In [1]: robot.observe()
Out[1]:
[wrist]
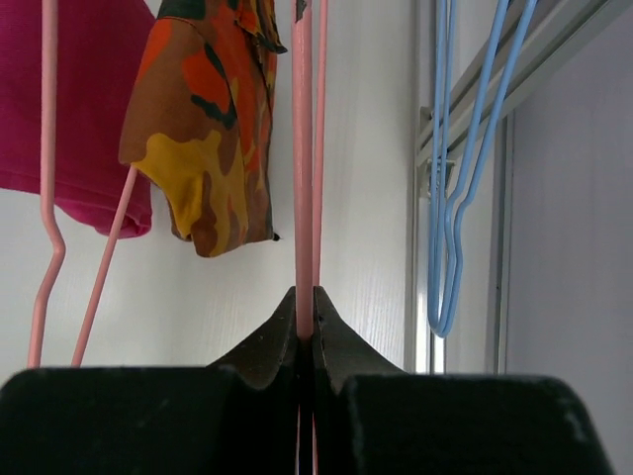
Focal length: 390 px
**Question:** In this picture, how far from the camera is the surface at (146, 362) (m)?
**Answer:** ~0.507 m

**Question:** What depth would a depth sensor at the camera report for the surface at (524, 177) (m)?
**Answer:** ~0.521 m

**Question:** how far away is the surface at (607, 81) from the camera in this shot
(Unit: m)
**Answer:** ~0.381 m

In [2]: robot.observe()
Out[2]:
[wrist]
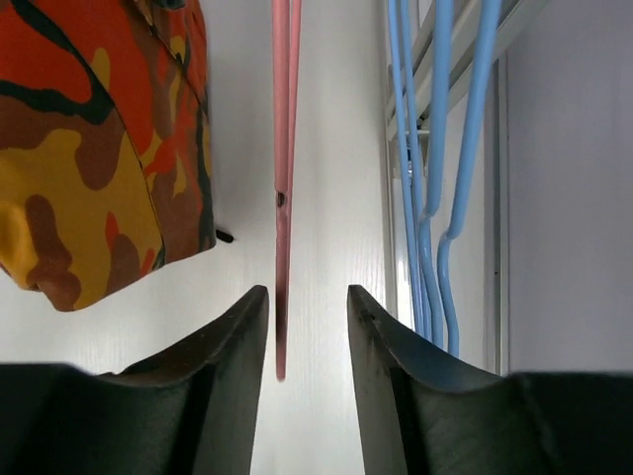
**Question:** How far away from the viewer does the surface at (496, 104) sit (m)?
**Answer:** ~0.449 m

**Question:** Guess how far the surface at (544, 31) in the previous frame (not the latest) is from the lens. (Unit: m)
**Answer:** ~0.226 m

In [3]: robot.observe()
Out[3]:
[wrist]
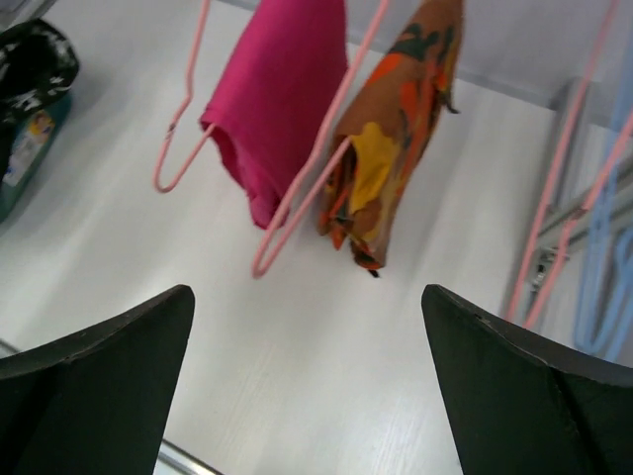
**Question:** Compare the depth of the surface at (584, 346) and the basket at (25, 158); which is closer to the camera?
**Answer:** The surface at (584, 346)

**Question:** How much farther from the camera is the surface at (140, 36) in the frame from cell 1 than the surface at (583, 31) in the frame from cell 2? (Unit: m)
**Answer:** 0.065 m

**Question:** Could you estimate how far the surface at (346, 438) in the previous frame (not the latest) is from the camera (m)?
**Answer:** ~0.436 m

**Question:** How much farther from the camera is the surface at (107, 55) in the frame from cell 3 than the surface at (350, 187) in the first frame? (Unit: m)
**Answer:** 0.194 m

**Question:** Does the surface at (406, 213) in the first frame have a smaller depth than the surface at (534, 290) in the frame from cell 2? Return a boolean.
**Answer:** False

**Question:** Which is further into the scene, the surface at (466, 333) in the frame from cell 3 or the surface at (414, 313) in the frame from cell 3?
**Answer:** The surface at (414, 313) in the frame from cell 3

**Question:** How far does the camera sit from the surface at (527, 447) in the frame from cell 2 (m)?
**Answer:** ~0.033 m

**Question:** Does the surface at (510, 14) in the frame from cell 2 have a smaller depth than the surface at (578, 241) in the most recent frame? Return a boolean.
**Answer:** True

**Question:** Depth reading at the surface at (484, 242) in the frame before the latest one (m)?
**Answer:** ~0.445 m

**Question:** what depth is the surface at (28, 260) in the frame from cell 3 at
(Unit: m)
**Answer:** ~0.597 m

